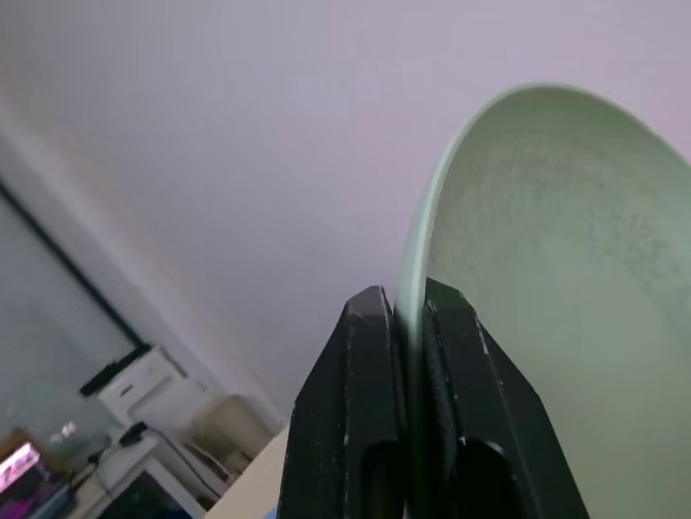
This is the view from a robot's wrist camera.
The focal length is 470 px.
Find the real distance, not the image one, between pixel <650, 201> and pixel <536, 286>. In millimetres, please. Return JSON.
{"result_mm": 75}
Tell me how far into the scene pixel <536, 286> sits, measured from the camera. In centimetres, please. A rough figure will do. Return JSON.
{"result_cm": 14}
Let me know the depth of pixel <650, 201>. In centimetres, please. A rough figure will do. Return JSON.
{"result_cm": 18}
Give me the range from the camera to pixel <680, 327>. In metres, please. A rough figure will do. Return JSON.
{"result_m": 0.18}
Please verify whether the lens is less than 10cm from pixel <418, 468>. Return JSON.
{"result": true}
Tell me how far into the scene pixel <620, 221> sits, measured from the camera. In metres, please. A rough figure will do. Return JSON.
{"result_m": 0.17}
